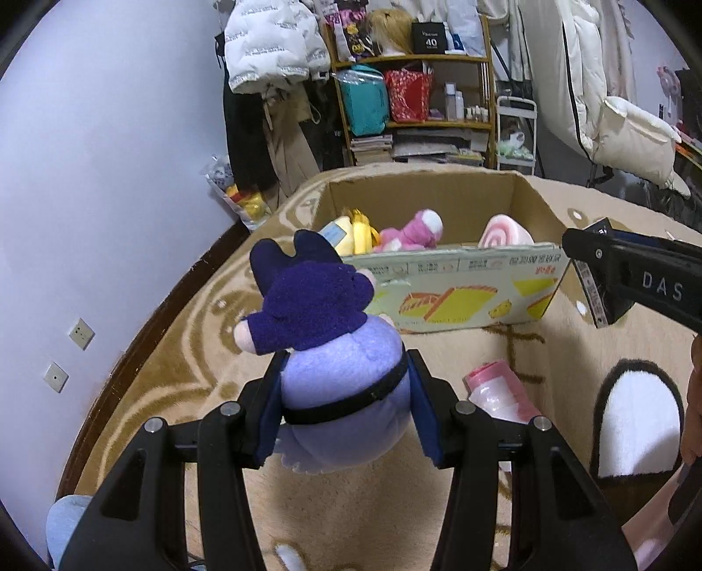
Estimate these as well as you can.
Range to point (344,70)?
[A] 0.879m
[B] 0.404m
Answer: [A]
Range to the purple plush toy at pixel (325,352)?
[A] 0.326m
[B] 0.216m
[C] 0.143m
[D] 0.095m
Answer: [D]
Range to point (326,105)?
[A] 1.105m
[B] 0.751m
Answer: [A]
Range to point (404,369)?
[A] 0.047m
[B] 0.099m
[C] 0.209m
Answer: [B]
